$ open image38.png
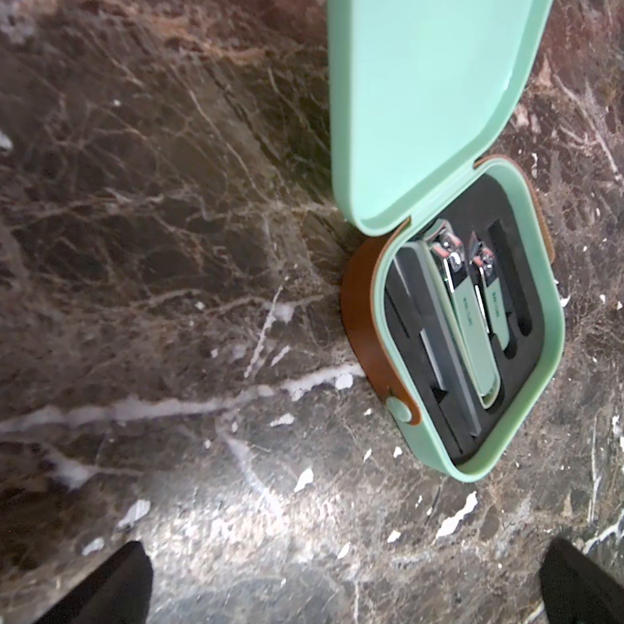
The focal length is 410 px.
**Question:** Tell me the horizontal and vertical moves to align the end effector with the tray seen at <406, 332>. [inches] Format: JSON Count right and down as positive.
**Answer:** {"right_in": 0.9, "down_in": -0.8}

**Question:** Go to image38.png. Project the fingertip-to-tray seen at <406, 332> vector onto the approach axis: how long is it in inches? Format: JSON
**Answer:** {"estimate_in": 2.8}

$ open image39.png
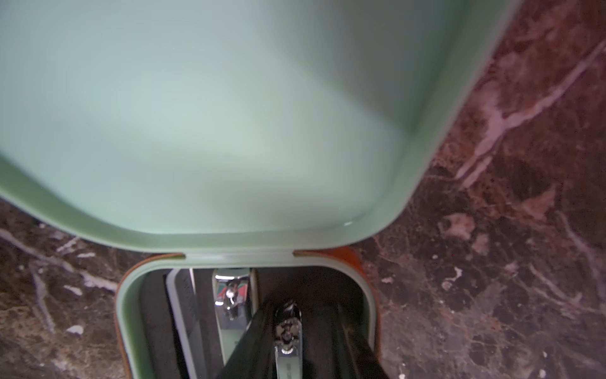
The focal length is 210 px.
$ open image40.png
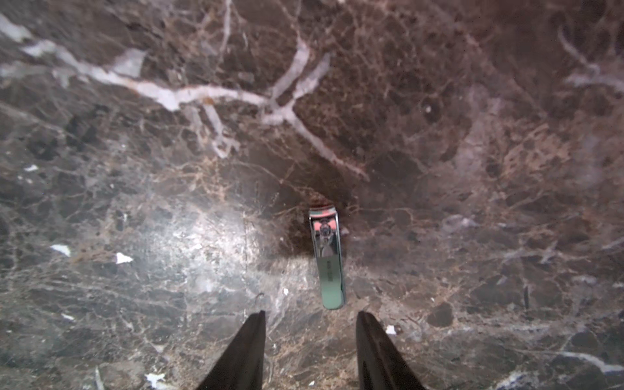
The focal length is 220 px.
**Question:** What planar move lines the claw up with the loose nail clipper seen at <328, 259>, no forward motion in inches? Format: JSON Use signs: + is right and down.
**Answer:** {"right_in": 0.3, "down_in": -0.5}

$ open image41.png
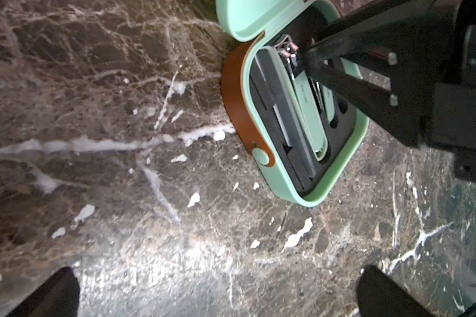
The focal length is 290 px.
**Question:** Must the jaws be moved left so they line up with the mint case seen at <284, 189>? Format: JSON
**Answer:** {"estimate": false}

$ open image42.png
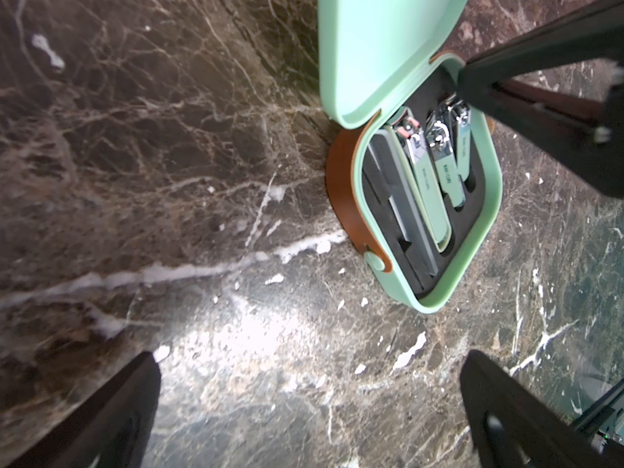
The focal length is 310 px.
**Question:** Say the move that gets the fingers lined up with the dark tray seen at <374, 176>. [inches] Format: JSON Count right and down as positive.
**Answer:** {"right_in": 1.2, "down_in": -1.1}

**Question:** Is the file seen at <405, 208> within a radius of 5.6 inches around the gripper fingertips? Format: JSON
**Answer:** {"estimate": true}

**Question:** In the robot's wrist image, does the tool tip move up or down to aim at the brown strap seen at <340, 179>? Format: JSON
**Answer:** {"estimate": "up"}

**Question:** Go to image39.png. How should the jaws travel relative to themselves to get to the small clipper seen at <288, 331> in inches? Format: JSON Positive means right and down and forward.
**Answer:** {"right_in": -0.2, "down_in": 0.3, "forward_in": -0.1}

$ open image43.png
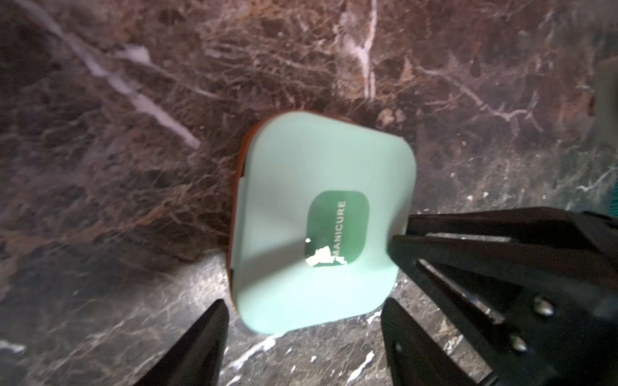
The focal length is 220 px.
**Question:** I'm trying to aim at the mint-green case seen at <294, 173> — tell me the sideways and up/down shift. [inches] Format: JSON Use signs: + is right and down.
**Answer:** {"right_in": -0.2, "down_in": -1.9}

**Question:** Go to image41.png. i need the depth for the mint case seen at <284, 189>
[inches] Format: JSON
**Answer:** {"estimate_in": 6.6}

